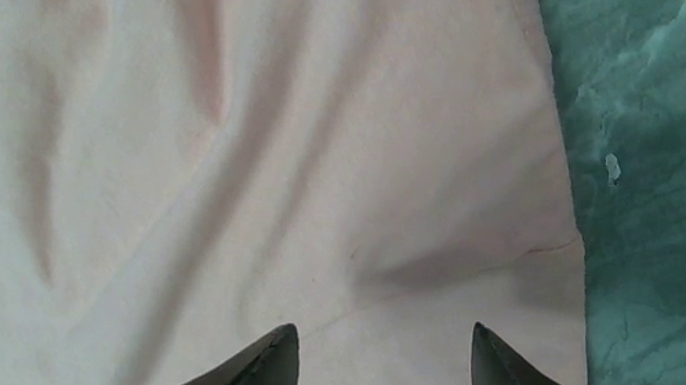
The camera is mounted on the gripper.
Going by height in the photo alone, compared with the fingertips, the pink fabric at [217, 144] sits higher.
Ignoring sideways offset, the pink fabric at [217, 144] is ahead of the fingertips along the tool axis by 5.9 cm.
